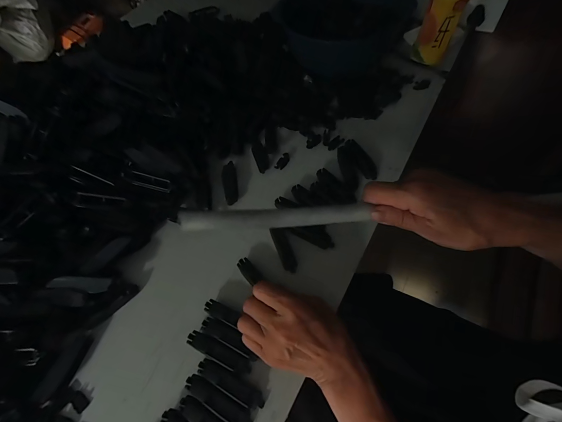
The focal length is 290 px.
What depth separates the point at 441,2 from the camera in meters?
0.46

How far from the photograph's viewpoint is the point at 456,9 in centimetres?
45.9

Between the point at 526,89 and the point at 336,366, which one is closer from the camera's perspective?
the point at 336,366

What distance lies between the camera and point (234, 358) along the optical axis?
300 mm

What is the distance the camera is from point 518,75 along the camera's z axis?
0.68 metres

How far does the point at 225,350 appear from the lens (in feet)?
1.00

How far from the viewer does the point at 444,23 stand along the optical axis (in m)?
0.48

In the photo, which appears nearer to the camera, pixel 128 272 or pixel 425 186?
pixel 425 186

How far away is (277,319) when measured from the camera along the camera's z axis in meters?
0.27

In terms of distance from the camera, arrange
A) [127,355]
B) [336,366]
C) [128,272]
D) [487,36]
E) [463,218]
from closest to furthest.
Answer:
[463,218] → [336,366] → [127,355] → [128,272] → [487,36]

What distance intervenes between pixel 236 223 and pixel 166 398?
198mm

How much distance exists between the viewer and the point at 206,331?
1.052ft

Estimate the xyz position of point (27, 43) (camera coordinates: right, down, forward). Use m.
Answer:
(-1.161, -0.766, 1.308)

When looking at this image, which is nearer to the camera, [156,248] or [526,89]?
[156,248]

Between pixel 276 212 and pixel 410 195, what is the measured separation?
0.385ft

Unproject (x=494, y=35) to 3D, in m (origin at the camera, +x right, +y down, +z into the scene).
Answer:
(0.474, -0.390, 0.633)

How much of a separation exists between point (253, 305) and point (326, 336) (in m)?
0.08

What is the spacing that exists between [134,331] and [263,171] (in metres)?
0.27

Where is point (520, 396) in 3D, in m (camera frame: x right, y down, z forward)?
(0.198, 0.153, 0.236)

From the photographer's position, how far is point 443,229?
0.777 ft

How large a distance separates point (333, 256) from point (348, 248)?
0.02 m

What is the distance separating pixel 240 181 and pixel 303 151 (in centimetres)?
11.4

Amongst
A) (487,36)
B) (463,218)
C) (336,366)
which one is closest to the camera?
(463,218)
